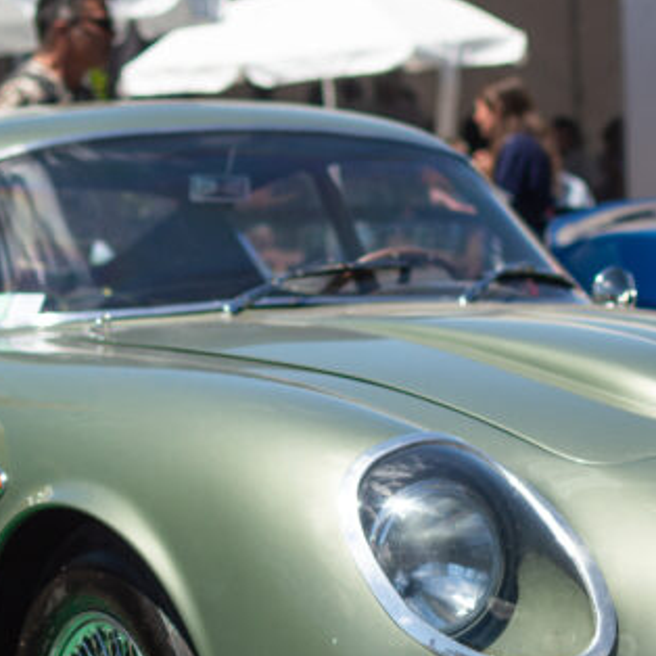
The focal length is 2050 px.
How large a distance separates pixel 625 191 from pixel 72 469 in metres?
13.2

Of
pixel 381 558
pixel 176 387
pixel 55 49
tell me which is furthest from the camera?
pixel 55 49

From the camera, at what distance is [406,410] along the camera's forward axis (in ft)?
9.24

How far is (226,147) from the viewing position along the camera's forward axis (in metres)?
4.10

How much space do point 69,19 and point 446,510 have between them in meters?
3.34

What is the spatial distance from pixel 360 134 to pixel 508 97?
5.46 m

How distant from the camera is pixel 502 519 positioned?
257 centimetres

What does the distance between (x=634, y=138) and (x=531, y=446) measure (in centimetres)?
1324

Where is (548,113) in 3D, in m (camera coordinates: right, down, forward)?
(1.83, -1.77, 16.99)

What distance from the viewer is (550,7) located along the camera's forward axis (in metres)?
16.0

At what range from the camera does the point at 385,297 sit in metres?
3.88

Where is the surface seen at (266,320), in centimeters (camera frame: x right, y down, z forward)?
(-11, -1, 358)

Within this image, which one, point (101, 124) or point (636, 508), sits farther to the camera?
point (101, 124)

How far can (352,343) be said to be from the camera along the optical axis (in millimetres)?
3230

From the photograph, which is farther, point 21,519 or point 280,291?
point 280,291

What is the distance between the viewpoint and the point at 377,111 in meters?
13.8

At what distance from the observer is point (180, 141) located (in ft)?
13.4

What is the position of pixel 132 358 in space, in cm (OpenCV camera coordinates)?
(-30, 5, 322)

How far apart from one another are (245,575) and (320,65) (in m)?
8.20

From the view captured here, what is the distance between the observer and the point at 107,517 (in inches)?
110

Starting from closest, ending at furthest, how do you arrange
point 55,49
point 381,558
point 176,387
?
1. point 381,558
2. point 176,387
3. point 55,49

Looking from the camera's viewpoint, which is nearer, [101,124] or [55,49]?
[101,124]

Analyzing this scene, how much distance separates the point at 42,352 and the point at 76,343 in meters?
0.09
